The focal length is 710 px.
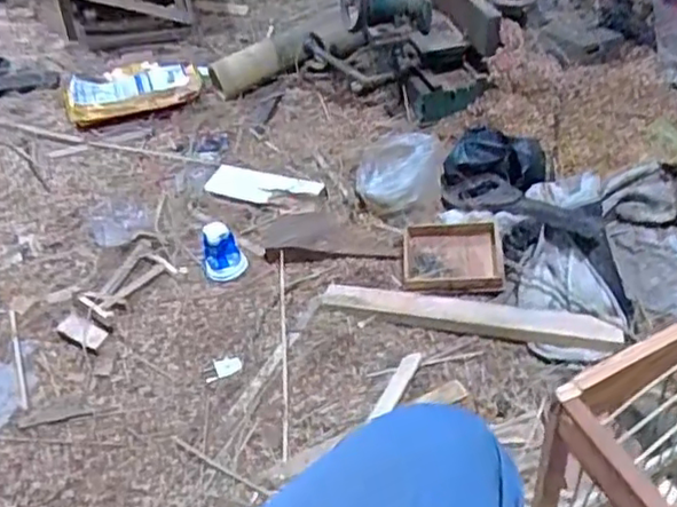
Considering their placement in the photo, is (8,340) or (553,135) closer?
(8,340)

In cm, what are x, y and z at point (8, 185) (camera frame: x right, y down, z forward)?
(-63.0, -12.9, 140.0)

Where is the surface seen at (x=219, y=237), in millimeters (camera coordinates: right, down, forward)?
(-193, -26, 1168)

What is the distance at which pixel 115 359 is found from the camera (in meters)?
1.074

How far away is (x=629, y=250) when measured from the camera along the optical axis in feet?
3.754

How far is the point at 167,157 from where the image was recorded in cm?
146.2

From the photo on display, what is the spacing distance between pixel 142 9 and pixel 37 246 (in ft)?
2.499

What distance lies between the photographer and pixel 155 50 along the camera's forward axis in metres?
1.847

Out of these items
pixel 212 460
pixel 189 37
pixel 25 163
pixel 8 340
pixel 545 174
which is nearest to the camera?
pixel 212 460

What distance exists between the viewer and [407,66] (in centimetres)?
142.0

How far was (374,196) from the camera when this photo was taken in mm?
1261

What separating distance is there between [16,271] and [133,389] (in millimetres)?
335

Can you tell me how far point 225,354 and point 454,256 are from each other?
15.64 inches

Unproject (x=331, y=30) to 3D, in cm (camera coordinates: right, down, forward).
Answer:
(-1.5, -51.9, 164.8)

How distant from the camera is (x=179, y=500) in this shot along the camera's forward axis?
932mm

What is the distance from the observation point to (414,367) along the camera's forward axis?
3.472ft

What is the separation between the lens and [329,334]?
3.621ft

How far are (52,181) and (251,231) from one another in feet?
1.490

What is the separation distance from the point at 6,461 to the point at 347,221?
64.6 cm

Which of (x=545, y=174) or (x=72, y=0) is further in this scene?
(x=72, y=0)

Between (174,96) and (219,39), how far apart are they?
23.5 cm

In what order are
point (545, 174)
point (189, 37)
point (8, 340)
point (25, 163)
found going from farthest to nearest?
point (189, 37), point (25, 163), point (545, 174), point (8, 340)
